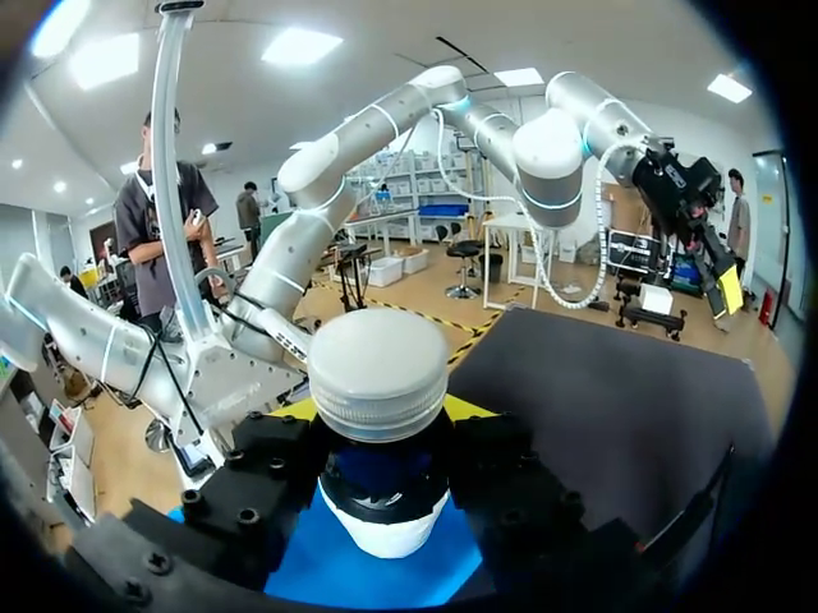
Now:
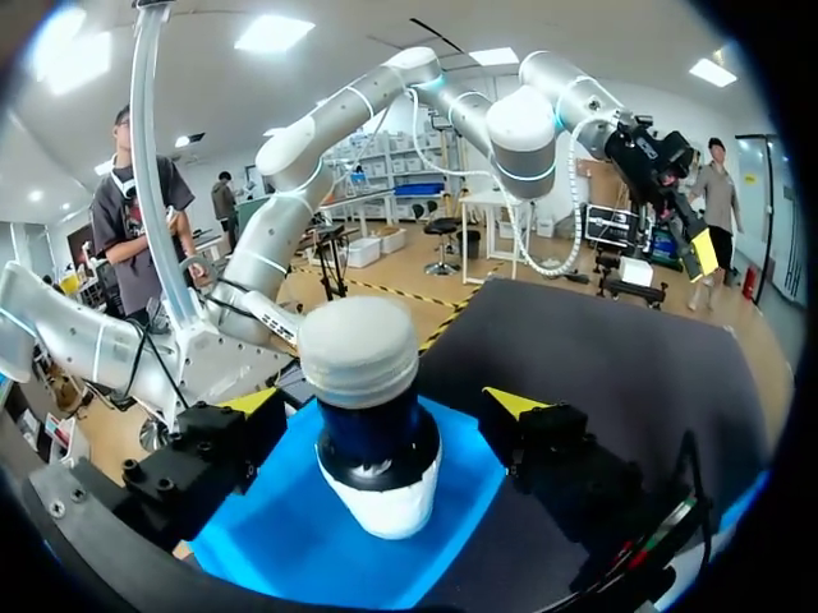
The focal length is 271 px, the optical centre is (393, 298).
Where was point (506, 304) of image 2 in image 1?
[526, 336]
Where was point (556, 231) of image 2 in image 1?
[578, 257]
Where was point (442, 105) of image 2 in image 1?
[468, 126]
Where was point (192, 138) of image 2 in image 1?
[219, 146]
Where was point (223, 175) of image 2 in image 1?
[248, 185]
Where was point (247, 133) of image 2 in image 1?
[274, 145]
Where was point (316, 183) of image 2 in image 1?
[338, 202]
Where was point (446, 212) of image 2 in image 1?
[470, 235]
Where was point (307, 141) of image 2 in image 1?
[330, 158]
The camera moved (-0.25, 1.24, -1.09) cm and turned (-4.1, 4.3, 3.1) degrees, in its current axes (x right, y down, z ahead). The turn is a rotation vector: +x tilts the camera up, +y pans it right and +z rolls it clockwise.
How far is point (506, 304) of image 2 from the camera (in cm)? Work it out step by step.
Match in image 1: (526, 336)
Lens distortion: too large to triangulate
Depth by eye ~ 47.3 cm
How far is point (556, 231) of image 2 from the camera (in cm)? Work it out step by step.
Match in image 1: (578, 257)
Lens distortion: too large to triangulate
Depth by eye ~ 339.0 cm
